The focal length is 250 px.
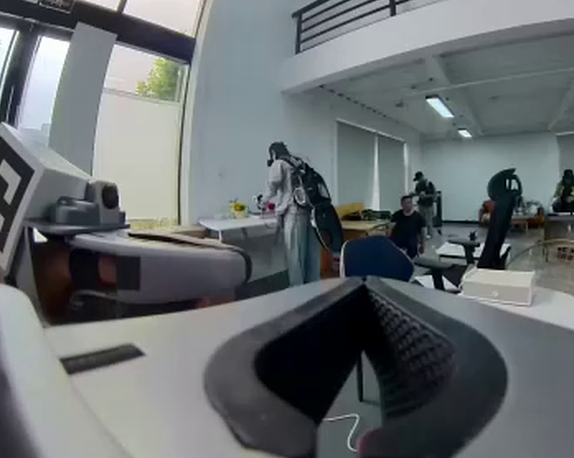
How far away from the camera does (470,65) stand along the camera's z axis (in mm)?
2083

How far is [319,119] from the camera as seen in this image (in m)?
3.771

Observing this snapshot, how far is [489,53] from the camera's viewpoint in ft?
5.668

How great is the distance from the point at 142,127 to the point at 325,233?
2.299 meters

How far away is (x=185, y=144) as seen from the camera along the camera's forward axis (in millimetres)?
2720

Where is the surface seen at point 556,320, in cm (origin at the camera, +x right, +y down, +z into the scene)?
(73.3, 34.1, 46.7)

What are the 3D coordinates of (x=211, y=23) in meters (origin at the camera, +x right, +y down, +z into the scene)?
(-1.067, -2.290, 2.392)

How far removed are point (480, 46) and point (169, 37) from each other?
142.37 inches

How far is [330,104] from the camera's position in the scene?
3880 mm

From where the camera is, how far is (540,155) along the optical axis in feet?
12.412

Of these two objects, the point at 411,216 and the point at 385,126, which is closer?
the point at 411,216

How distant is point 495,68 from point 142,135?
4.479 meters

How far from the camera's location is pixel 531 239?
3.707 metres

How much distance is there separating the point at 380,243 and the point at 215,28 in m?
3.014

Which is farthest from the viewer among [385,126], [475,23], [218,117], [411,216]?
[385,126]

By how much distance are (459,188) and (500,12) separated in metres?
5.244

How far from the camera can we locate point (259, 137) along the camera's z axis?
3149 millimetres

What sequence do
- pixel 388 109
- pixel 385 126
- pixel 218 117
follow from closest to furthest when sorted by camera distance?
pixel 218 117 < pixel 388 109 < pixel 385 126

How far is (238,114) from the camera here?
2905mm

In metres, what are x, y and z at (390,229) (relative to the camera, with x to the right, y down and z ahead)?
(1.787, 0.071, 4.201)

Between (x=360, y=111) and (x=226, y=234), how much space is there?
141.20 inches

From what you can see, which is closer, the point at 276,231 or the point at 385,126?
the point at 276,231
